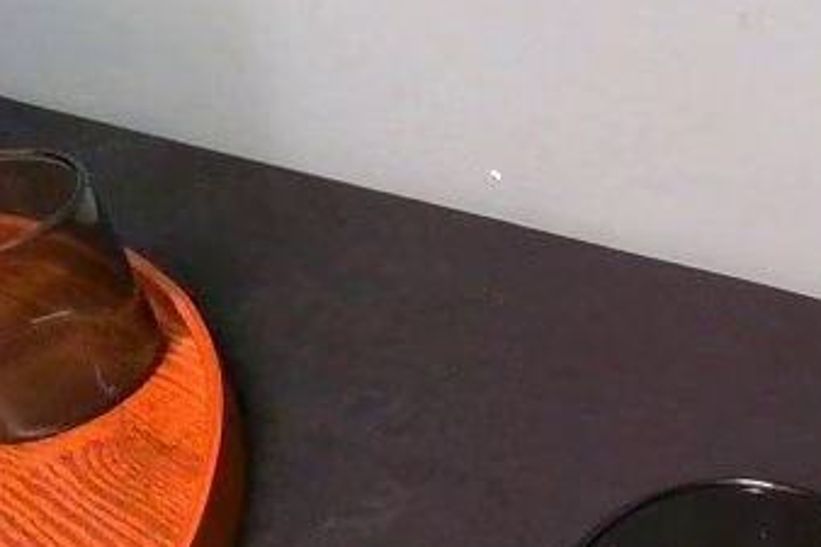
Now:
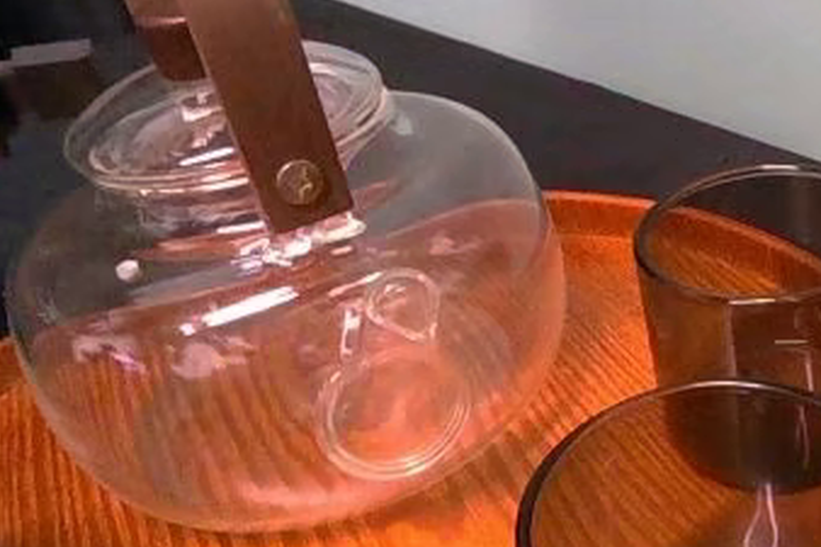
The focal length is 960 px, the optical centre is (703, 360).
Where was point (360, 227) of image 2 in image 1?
out of view
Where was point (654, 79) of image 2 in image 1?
[23, 76]
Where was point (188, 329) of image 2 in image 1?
out of view
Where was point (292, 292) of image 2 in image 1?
out of view
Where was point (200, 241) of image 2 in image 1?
out of view
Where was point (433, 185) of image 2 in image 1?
out of view
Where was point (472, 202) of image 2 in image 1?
out of view
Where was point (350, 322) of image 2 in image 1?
out of view
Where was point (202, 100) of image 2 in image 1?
out of view
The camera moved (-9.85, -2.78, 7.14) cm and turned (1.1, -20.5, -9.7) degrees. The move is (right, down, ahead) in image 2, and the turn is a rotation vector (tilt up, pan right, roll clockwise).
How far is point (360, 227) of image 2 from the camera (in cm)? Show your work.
In image 1: out of view, so can't triangulate
Depth by eye ≈ 21.6 cm
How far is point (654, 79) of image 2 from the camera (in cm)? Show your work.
In image 1: (23, 76)
Lens distortion: too large to triangulate
Depth by eye ≈ 47.8 cm
